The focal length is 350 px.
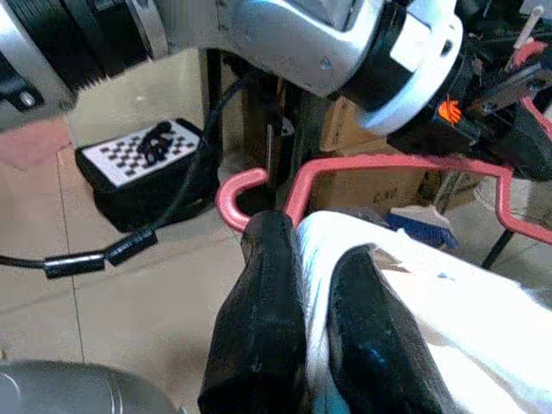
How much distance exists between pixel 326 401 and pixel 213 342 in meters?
0.02

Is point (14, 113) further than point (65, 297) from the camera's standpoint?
No

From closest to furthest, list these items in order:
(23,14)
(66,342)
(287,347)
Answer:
(287,347), (23,14), (66,342)

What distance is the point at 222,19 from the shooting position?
0.16 metres

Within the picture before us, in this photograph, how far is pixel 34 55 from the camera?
147mm

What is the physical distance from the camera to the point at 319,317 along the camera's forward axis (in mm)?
66

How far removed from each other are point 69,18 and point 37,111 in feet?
0.16

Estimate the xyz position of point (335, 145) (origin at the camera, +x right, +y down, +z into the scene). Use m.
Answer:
(0.165, -0.157, 0.957)

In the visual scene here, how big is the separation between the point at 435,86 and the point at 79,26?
16.4 cm

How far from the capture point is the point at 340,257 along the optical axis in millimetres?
74

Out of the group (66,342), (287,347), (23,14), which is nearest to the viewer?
(287,347)

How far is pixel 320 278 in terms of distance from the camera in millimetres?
72

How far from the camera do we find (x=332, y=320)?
63mm

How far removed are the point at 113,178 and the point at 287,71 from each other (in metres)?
0.95

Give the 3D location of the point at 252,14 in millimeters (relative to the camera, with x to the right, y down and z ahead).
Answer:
(-10, -82, 151)

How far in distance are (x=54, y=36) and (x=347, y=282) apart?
0.16 meters

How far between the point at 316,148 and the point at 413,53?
2.571ft

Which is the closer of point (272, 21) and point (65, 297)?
point (272, 21)

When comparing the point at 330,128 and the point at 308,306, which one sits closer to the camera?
the point at 308,306

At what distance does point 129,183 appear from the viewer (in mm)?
986

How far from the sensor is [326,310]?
0.217 feet

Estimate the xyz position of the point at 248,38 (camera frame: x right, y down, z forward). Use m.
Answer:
(-0.013, -0.077, 0.162)

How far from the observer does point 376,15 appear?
0.507ft
